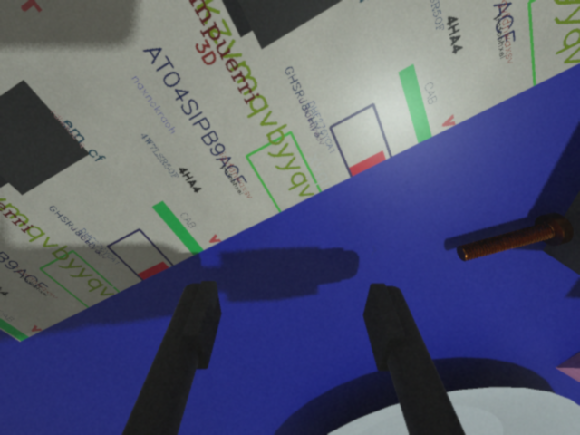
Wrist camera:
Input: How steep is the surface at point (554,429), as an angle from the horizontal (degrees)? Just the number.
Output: 21
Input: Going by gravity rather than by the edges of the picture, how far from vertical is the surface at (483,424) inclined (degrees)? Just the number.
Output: 90
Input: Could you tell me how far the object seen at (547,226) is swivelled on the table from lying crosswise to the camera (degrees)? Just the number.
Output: 16
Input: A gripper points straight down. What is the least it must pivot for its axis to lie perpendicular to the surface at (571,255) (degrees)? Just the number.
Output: 90
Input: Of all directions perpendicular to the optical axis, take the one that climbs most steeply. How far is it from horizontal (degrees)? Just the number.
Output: 28
